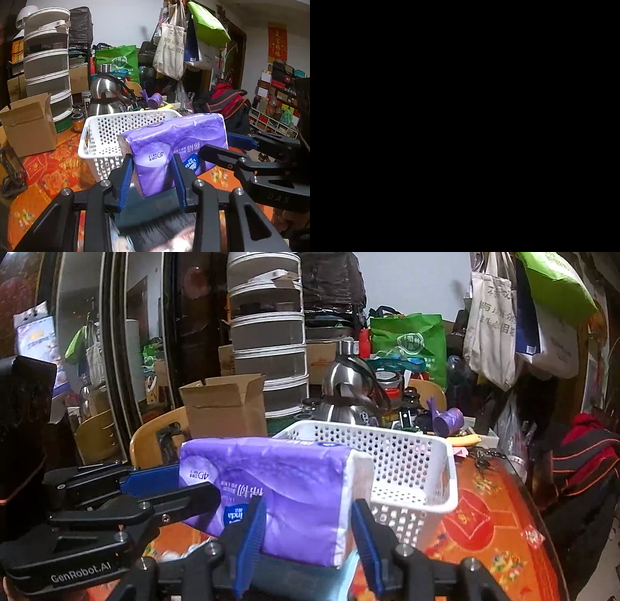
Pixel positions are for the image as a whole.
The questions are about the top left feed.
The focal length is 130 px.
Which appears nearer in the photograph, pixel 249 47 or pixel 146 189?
pixel 146 189

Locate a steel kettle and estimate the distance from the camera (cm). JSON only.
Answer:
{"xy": [107, 95], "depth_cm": 44.7}

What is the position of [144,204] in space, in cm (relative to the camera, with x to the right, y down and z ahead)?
(-2.0, 14.9, 22.6)

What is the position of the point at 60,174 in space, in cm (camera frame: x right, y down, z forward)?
(-28.4, 14.8, 31.5)

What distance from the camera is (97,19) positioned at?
94.9cm

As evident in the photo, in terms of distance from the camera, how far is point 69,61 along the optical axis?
70.5cm

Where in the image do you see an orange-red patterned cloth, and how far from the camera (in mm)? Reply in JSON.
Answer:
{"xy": [53, 172], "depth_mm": 314}

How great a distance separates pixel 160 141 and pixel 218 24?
2.898 feet

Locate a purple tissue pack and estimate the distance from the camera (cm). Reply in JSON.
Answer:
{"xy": [173, 141], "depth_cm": 12.4}

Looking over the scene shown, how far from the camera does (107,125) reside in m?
0.43

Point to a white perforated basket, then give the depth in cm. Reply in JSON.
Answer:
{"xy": [103, 135], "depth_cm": 43.4}

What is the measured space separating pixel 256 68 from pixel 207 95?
95.45 inches

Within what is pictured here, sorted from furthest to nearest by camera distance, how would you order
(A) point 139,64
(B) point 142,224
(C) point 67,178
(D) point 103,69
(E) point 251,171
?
1. (A) point 139,64
2. (D) point 103,69
3. (C) point 67,178
4. (B) point 142,224
5. (E) point 251,171

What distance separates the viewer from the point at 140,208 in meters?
0.22

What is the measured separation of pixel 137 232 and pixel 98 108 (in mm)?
408

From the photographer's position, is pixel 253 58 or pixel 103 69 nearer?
pixel 103 69

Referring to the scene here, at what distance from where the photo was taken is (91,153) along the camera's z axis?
0.34 m

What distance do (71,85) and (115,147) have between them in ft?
2.27

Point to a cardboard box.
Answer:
(29,124)

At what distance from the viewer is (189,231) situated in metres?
0.21

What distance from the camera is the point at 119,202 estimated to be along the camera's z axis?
0.214 ft

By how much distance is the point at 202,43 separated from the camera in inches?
28.33
